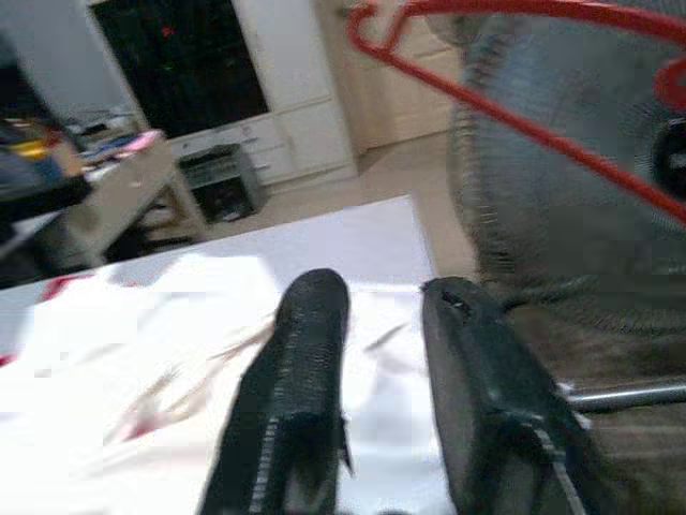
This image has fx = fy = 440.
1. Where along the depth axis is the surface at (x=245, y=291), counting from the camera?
29.1 centimetres
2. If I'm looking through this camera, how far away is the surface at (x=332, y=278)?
9.1 centimetres
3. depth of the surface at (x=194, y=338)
26.6 centimetres
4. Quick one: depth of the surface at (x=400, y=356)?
25.2 centimetres
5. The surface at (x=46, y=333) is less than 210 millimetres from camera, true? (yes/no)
No
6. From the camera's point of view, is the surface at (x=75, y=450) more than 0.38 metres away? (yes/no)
No
